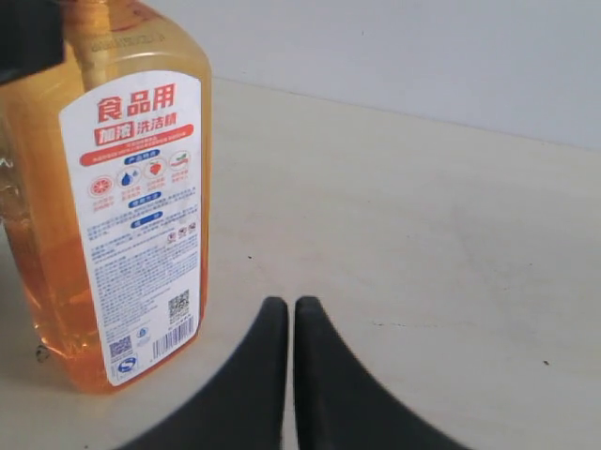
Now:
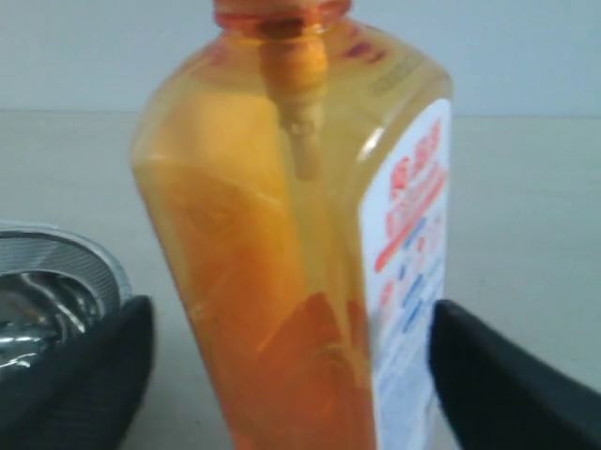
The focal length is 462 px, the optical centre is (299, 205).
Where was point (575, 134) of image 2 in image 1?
[406, 123]
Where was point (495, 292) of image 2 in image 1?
[306, 220]
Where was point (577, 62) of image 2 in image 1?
[415, 65]
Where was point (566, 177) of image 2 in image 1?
[386, 152]
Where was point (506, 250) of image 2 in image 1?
[324, 194]
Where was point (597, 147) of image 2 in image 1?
[417, 135]
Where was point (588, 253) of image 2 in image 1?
[379, 204]
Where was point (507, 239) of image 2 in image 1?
[328, 187]
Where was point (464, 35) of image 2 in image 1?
[334, 23]
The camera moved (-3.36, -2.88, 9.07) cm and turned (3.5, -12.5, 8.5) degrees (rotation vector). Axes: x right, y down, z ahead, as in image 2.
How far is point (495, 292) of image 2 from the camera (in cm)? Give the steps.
Match in image 1: (306, 220)
Lens distortion: small
Without the rotation = (306, 220) rotated by (-3.5, 12.5, -8.5) degrees = (413, 240)
Parallax in x = 413 − 495 = -82 px
Pixels from centre = 413 − 299 = 114 px
Depth = (focal length × move right − pixels from centre × move ahead) / parallax = (462 × (-3.36) − 114 × 9.07) / (-82) = (-1552.32 − 1033.98) / (-82) = -2586.3 / (-82) = 31.5 cm
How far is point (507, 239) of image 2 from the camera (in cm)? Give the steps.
Match in image 1: (328, 187)
Lens distortion: small
Without the rotation = (328, 187) rotated by (-3.5, 12.5, -8.5) degrees = (431, 203)
Parallax in x = 431 − 507 = -76 px
Pixels from centre = 431 − 299 = 132 px
Depth = (focal length × move right − pixels from centre × move ahead) / parallax = (462 × (-3.36) − 132 × 9.07) / (-76) = (-1552.32 − 1197.24) / (-76) = -2749.56 / (-76) = 36.2 cm
